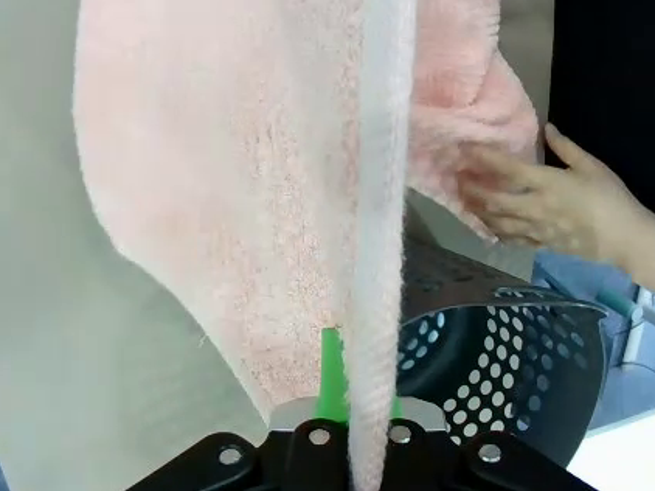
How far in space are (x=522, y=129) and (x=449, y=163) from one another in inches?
3.30

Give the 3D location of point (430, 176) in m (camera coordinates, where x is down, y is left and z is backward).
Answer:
(-0.060, -0.090, -0.481)

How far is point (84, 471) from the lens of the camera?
0.540m

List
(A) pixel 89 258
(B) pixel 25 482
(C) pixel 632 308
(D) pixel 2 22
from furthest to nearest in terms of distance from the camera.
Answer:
(C) pixel 632 308 → (B) pixel 25 482 → (A) pixel 89 258 → (D) pixel 2 22

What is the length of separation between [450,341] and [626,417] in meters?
0.418

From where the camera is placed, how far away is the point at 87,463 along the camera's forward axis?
53.8cm

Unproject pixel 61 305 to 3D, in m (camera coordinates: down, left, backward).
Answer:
(0.057, 0.247, -0.481)

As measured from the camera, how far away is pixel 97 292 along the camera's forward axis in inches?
19.13

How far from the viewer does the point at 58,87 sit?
42.3 cm

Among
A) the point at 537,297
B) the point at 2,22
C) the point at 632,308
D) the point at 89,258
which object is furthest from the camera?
the point at 632,308

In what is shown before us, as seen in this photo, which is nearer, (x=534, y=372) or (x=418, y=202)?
(x=534, y=372)

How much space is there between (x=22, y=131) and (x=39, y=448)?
33.0 cm

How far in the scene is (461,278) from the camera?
386mm

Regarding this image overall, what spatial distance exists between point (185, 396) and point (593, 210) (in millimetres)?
418

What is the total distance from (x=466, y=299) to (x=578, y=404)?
19.5cm

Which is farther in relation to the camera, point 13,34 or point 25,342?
point 25,342

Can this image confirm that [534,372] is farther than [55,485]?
No

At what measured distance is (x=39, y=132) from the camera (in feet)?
1.412

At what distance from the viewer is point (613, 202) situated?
1.345 ft

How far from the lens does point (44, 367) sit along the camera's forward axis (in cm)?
49.4

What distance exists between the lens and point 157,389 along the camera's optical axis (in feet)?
1.739

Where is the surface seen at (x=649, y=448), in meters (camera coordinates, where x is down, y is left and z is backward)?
(0.344, -0.535, -0.789)

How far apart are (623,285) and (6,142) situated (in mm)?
2016
